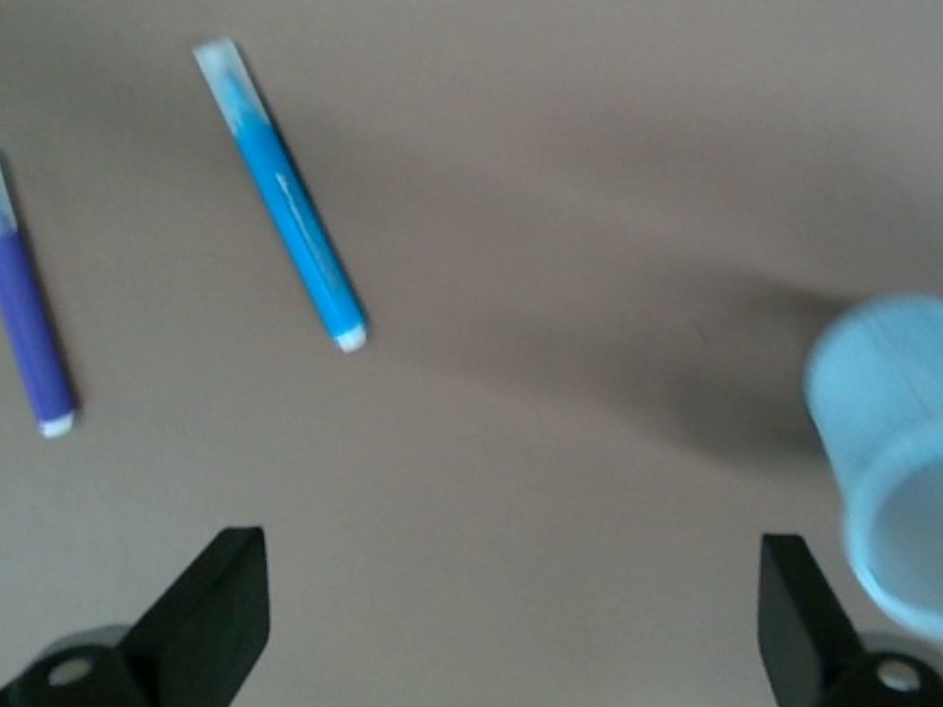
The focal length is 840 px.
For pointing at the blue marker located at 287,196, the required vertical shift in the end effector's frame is up.
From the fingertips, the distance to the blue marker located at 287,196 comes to 22.1 cm.
